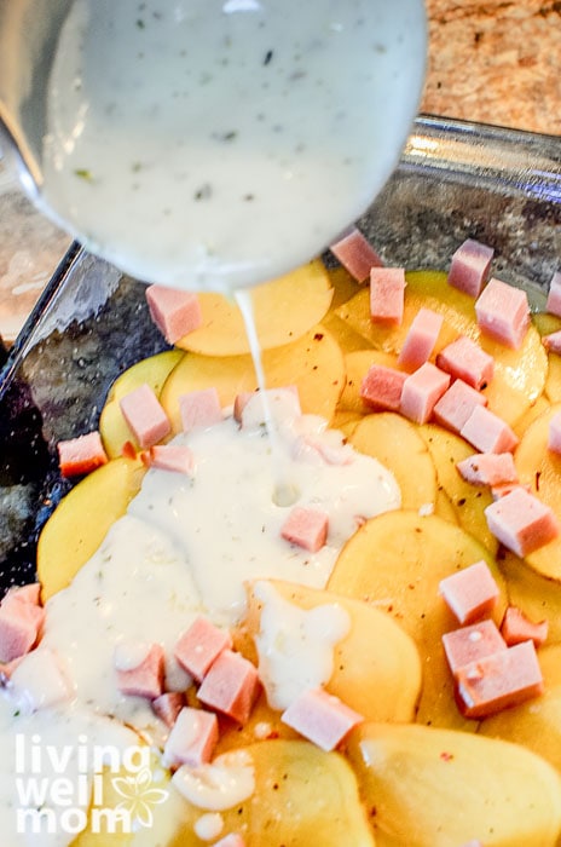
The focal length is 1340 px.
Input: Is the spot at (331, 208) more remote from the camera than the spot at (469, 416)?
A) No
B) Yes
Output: A
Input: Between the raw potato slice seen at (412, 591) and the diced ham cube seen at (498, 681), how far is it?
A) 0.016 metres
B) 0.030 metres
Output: B
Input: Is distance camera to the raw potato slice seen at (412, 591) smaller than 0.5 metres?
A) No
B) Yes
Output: B
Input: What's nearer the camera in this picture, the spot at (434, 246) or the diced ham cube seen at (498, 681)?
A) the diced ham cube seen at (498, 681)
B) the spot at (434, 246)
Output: A
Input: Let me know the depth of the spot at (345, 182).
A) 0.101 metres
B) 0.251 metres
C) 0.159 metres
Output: B
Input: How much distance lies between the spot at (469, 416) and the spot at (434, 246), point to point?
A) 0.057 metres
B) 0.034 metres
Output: A
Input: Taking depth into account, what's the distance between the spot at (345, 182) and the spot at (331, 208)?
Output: 0.006 metres
